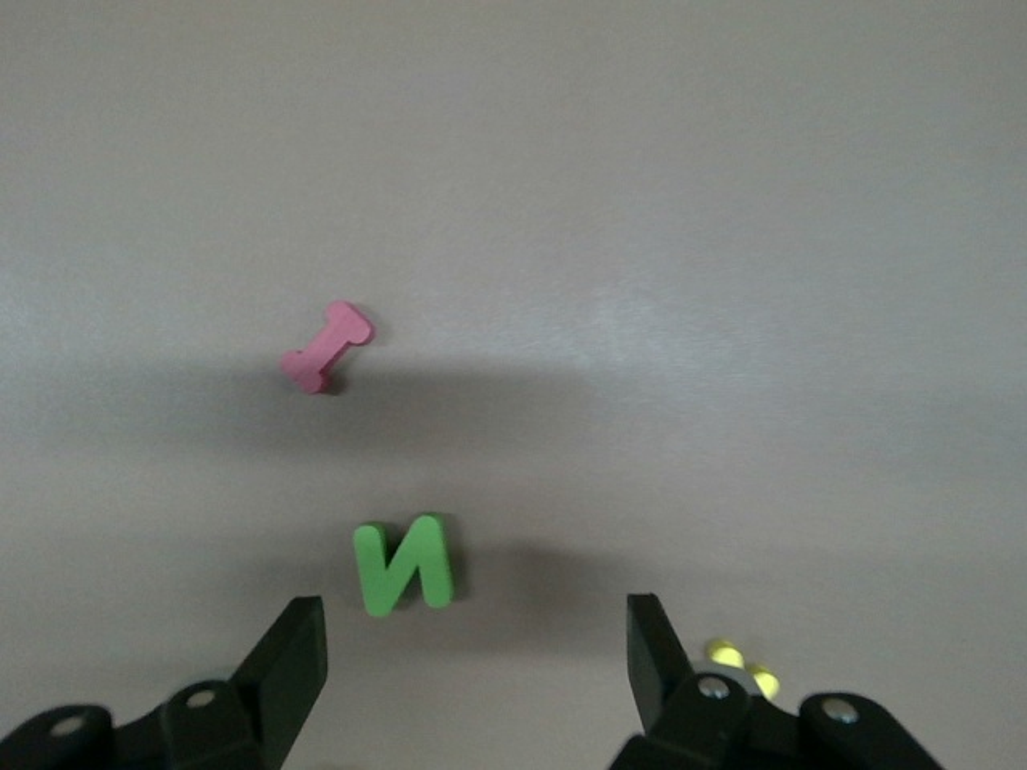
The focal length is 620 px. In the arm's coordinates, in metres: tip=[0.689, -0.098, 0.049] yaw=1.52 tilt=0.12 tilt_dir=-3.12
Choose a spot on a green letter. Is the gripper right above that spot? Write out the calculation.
Green letter: pixel (422, 552)
Spot straight below the gripper: (485, 560)
Error right in the image ≈ -0.021 m
Error up in the image ≈ 0.004 m
Image right, in the arm's axes = (cos(yaw), sin(yaw)) = (cos(1.52), sin(1.52)) = (0.051, 0.999)
Image up, in the arm's axes = (-sin(yaw), cos(yaw)) = (-0.999, 0.051)
Move = error right × image right + error up × image up = -0.021 × (0.051, 0.999) + 0.004 × (-0.999, 0.051) = (-0.005, -0.021) m
Target = tip + move = (0.689, -0.098) + (-0.005, -0.021) = (0.684, -0.119) m
Distance to move = √((-0.005)² + (-0.021)²) = 0.022 m
Lined up (within 0.02 m)? 0.022 ≥ 0.02, so no
